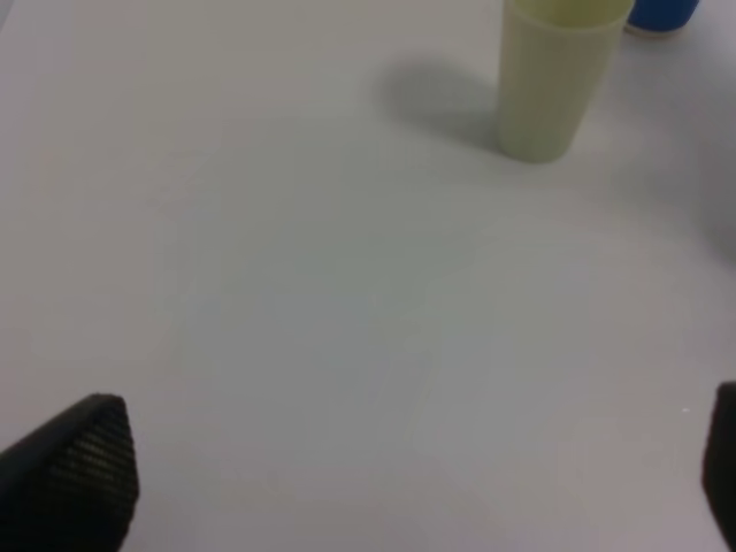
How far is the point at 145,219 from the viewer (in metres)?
0.43

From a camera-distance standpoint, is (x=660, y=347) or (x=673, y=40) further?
(x=673, y=40)

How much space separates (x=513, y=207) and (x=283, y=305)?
0.16 m

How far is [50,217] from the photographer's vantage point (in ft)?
1.40

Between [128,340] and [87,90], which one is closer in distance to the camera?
[128,340]

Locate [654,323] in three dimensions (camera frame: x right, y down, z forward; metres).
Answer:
(0.153, 0.024, 0.384)

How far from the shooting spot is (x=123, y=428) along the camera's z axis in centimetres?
12.5

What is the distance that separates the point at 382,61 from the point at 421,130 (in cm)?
7.7

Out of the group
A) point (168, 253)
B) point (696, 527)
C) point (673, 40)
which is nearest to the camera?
point (696, 527)

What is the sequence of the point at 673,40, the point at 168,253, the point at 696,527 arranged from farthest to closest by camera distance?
the point at 673,40
the point at 168,253
the point at 696,527

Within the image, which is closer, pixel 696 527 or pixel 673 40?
pixel 696 527

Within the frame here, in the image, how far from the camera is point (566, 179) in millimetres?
449

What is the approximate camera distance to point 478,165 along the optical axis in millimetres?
457

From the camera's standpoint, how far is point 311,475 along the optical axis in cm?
32.8

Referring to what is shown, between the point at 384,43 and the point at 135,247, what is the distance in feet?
0.82

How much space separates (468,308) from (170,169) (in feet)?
0.70

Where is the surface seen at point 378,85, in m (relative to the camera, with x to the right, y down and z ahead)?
(0.003, -0.139, 0.500)

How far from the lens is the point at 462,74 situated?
50.9 cm

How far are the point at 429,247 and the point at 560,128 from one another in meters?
0.11

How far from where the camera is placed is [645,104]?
0.49 meters

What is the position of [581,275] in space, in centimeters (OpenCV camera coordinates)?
(11.9, -0.3, 40.3)

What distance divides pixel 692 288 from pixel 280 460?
0.815 ft

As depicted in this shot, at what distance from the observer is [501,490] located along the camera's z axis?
1.066ft
